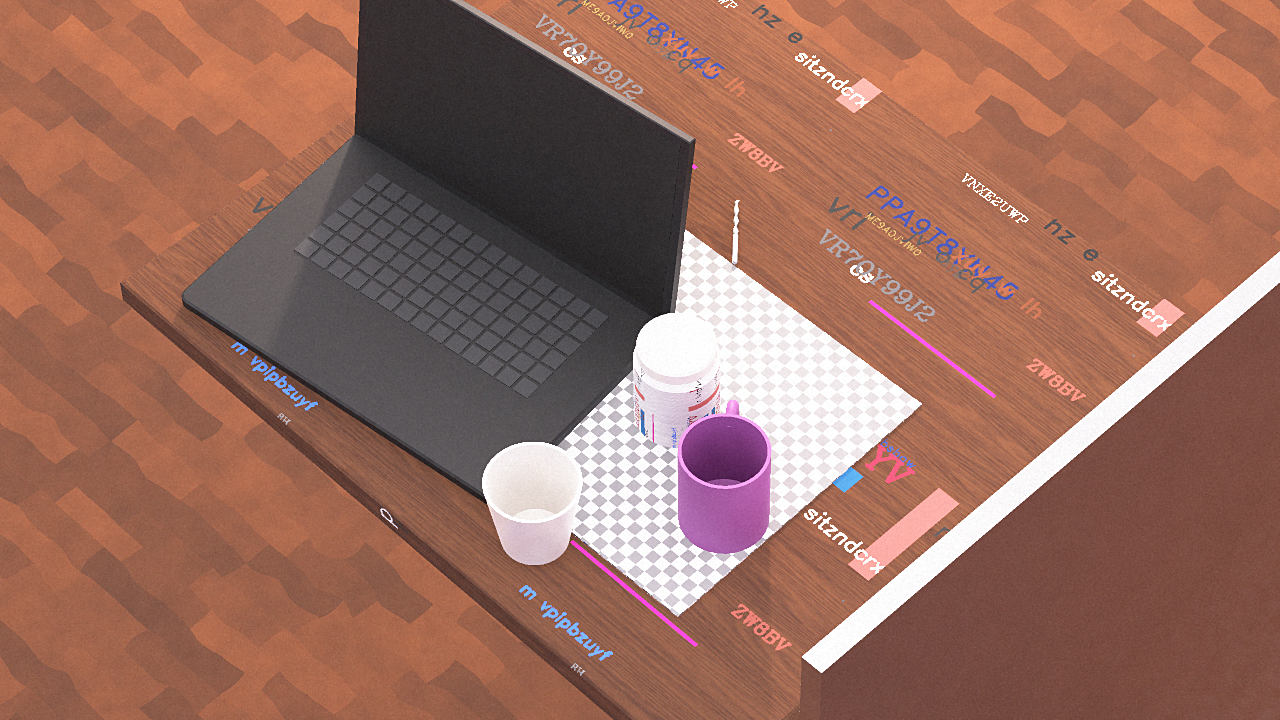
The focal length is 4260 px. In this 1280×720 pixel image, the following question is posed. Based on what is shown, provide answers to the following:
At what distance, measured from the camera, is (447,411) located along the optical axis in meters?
3.609

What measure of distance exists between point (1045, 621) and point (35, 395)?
5.129ft

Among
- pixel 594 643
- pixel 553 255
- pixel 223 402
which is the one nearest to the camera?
pixel 594 643

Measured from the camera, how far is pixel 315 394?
3.639 meters

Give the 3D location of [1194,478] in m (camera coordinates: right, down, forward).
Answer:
(0.446, 0.095, 3.431)

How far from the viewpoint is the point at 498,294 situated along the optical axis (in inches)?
145.04

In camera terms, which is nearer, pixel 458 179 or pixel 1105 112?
pixel 458 179

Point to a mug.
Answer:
[724, 482]

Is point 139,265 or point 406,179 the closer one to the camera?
point 406,179

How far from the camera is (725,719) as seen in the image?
3.435 metres

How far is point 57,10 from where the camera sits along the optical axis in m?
4.926

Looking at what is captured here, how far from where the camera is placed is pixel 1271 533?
3.649 metres

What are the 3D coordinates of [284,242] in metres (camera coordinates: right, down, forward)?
(-0.310, -0.103, 3.723)

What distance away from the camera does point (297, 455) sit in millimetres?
4534

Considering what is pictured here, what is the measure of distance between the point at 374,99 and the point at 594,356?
31.7 centimetres

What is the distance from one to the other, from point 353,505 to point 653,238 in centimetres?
97.6

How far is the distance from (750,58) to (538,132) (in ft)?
1.030

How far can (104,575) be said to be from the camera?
4.442 m
